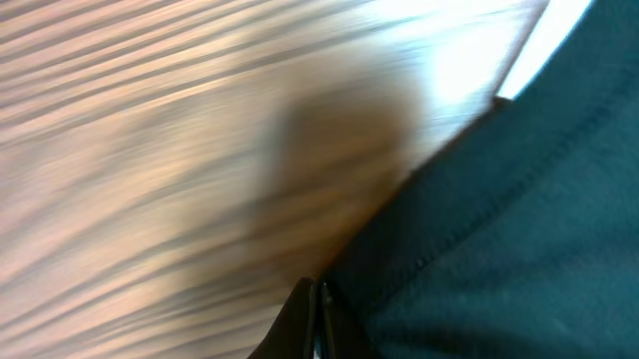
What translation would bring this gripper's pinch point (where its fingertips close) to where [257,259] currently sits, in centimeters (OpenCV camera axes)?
(-1.9, -0.9, 0.6)

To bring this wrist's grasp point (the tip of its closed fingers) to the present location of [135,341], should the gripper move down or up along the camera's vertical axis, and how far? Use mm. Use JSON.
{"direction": "down", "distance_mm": 23}

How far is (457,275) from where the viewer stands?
86 mm

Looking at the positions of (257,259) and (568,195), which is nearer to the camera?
(568,195)

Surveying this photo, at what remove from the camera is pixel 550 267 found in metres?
0.082

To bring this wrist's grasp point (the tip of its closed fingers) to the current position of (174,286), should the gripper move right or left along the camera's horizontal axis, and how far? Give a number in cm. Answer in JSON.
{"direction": "left", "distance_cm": 4.8}

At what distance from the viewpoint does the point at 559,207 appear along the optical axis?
0.079m

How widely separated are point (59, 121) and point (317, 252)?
9.0 cm

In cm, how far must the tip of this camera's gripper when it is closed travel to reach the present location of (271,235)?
2.2

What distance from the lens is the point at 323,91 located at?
0.088 meters

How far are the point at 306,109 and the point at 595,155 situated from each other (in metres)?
0.072

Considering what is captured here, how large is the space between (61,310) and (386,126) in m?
0.130

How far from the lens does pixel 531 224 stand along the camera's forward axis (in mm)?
80

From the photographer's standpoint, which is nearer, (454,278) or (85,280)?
(454,278)

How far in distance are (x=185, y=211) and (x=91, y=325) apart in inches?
2.35

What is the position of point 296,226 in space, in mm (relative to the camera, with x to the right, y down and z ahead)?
(-8, 14, 97)

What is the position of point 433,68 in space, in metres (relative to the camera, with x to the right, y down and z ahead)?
(0.029, -0.029, 0.083)

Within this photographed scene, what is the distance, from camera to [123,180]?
0.101 m

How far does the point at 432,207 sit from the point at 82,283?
0.119 meters

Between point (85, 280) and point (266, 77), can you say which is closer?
point (266, 77)

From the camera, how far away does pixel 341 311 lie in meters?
0.072

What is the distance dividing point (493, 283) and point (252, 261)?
0.069 metres

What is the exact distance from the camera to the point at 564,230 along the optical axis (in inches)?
3.12

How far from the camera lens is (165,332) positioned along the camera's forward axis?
111 millimetres

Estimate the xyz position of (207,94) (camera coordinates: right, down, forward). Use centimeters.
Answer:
(-3.3, -2.5, 9.2)
